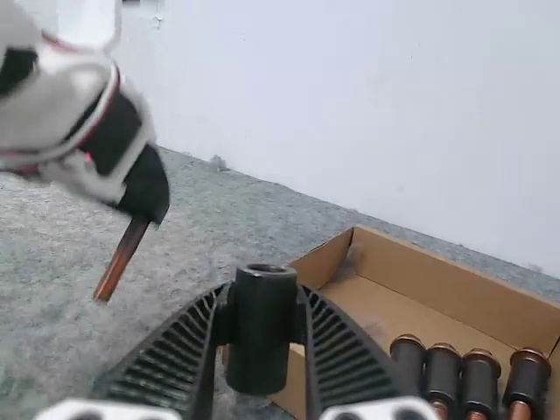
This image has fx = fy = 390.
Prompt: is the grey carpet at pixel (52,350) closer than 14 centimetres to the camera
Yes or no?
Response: No.

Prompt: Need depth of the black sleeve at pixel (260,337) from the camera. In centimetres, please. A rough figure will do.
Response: The depth is 12 centimetres.

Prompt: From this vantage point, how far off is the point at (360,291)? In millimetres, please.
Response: It's about 295 millimetres away.

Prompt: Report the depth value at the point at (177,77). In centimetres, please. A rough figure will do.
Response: 54 centimetres, roughly.

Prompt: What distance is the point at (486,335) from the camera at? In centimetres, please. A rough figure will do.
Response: Depth: 27 centimetres.

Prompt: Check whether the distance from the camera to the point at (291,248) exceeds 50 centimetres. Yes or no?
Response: No.

